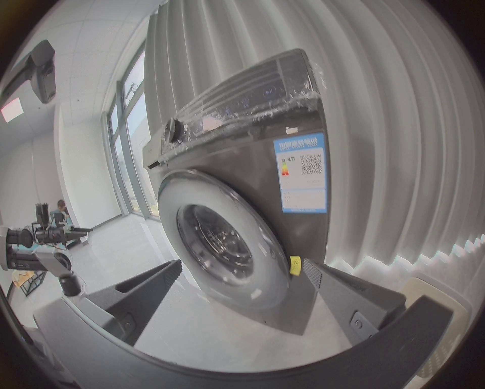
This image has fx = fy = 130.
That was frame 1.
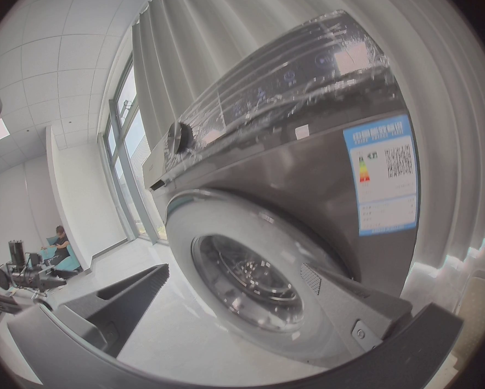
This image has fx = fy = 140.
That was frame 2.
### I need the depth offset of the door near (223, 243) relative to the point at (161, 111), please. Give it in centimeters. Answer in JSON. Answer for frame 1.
{"result_cm": -30.8}

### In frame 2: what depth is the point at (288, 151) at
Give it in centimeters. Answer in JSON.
{"result_cm": 14.2}

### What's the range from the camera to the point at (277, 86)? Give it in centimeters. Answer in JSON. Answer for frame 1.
{"result_cm": 13.8}

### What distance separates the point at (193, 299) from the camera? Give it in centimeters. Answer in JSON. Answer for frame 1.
{"result_cm": 62.3}

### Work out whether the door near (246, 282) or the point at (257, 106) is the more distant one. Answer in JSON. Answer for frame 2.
{"result": "door near (246, 282)"}

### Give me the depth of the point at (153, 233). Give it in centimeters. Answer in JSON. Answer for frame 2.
{"result_cm": 223.2}

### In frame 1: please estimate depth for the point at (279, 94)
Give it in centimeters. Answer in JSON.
{"result_cm": 13.9}

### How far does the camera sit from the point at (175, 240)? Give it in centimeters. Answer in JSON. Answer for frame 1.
{"result_cm": 45.2}

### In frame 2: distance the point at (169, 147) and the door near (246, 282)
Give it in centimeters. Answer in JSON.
{"result_cm": 43.1}

